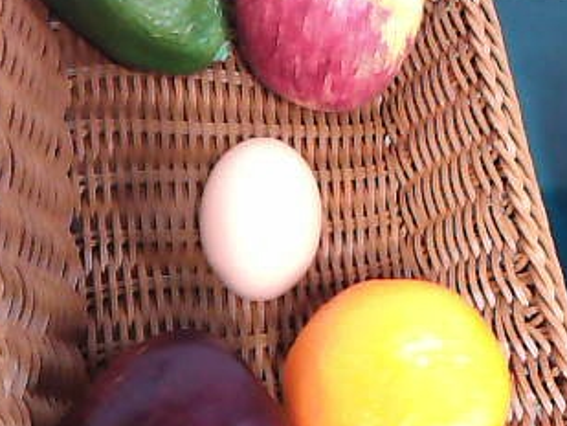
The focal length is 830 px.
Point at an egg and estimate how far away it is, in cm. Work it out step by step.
Location: (259, 204)
Opposite edges: (260, 138), (260, 300)
Apparent size = 300 - 138 = 162 px
Physical size ≈ 5.9 cm
Depth = focal length × physical size / apparent size = 830 × 5.9 / 162 = 30.2 cm
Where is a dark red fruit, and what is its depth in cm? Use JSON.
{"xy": [173, 412], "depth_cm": 23.7}
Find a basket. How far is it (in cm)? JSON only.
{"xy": [79, 155], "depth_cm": 31.3}
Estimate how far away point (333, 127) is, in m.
0.355
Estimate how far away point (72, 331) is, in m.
0.285
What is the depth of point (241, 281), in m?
0.292
